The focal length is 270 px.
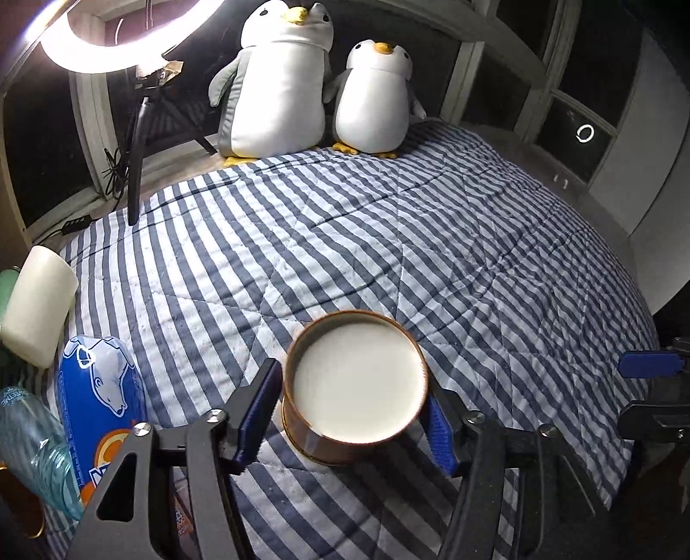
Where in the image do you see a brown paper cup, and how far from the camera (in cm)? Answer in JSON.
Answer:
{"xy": [358, 384], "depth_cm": 9.0}

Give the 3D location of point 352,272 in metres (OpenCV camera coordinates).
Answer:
(0.006, -0.018, 0.230)

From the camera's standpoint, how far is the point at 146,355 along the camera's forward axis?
153mm

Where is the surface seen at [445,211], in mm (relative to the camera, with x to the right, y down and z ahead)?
(127, -103, 309)

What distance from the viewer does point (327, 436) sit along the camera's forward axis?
78 millimetres

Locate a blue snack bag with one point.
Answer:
(99, 396)

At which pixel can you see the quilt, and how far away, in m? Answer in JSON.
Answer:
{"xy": [388, 241], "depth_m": 0.261}

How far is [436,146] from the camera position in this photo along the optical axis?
0.415 m

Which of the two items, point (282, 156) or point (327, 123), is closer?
point (282, 156)

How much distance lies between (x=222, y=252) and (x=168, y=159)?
0.972ft

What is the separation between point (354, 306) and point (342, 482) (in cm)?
13.0

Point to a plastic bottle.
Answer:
[34,448]

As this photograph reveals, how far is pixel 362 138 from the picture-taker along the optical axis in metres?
0.369

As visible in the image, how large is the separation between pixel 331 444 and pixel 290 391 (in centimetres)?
2.4

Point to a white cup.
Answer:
[36,302]

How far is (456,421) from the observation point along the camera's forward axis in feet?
0.241

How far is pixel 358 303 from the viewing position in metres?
0.212

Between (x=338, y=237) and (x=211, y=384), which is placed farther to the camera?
(x=338, y=237)

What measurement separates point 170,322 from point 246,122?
0.306 m

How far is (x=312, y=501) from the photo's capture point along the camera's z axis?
120mm

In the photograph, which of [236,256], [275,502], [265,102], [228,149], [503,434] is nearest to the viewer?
[503,434]

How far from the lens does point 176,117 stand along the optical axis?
0.304 meters
